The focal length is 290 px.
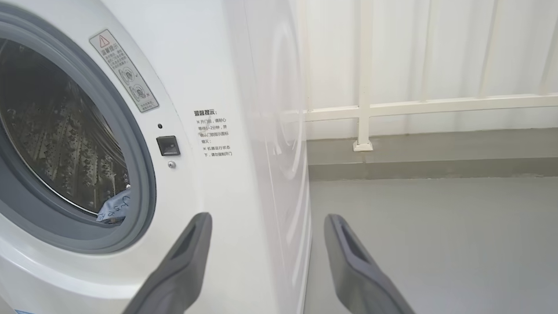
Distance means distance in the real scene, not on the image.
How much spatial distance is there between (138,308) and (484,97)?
1.143 metres

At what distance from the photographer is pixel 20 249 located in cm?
42.4

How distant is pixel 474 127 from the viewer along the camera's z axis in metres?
1.059

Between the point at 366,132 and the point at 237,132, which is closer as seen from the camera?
the point at 237,132

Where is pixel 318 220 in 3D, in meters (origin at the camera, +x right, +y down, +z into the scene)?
(0.115, 0.191, 0.845)

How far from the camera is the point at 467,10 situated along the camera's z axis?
849 millimetres

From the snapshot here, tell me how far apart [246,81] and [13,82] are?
1.331 ft

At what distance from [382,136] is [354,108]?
0.214 meters

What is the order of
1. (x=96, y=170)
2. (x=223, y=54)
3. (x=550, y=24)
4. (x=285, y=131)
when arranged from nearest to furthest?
1. (x=223, y=54)
2. (x=285, y=131)
3. (x=96, y=170)
4. (x=550, y=24)

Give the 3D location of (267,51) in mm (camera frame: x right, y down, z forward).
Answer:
(-12, -109, 302)

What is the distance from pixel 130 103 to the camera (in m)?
0.278

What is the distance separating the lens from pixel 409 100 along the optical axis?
38.98 inches

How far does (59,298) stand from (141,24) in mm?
485

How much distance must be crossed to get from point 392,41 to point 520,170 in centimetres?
56.5

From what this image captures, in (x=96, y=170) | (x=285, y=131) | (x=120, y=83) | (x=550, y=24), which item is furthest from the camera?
(x=550, y=24)

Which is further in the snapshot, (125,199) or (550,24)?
(550,24)

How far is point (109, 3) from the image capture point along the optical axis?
222 mm

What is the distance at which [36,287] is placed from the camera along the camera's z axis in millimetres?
436

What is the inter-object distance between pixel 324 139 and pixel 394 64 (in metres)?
0.378

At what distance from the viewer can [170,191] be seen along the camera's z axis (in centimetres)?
31.8

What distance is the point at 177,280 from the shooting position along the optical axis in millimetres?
68

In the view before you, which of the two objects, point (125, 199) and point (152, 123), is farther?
point (125, 199)

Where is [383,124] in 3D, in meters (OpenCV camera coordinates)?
(0.389, -0.119, 1.099)
